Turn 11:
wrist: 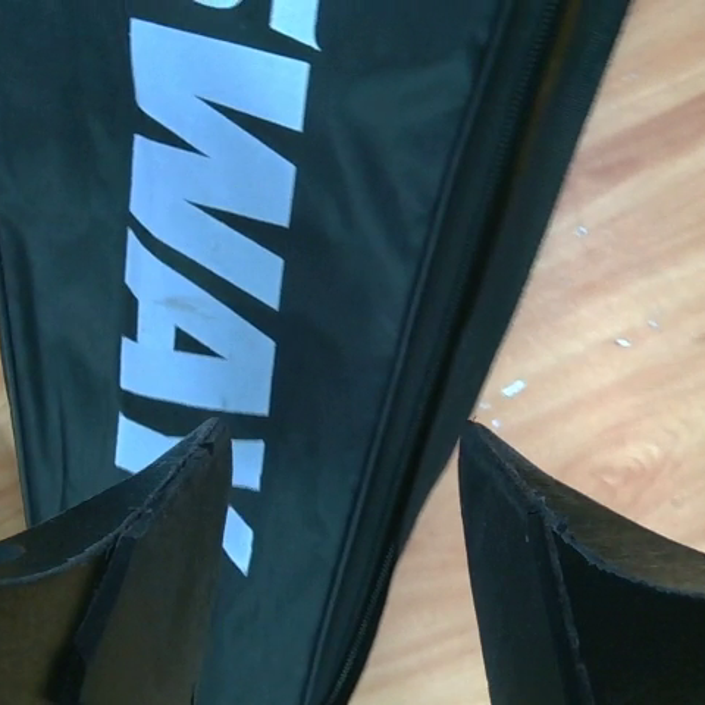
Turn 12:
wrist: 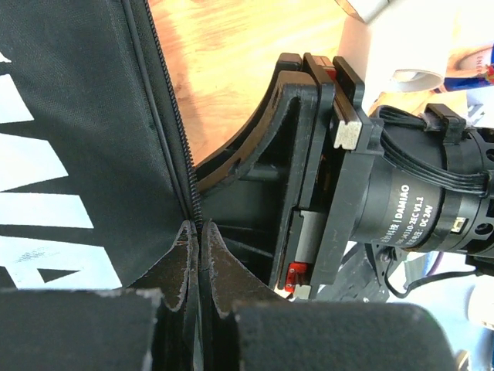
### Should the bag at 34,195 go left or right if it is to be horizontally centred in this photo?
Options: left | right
right

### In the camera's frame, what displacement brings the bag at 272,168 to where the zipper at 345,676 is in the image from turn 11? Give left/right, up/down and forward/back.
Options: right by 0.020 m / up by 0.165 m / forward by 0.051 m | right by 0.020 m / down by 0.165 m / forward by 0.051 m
right by 0.020 m / down by 0.165 m / forward by 0.051 m

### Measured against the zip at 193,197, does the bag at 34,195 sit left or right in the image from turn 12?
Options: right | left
left

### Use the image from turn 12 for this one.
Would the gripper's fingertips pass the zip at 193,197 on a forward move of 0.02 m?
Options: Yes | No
Yes

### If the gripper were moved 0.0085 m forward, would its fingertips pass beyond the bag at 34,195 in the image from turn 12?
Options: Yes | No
No

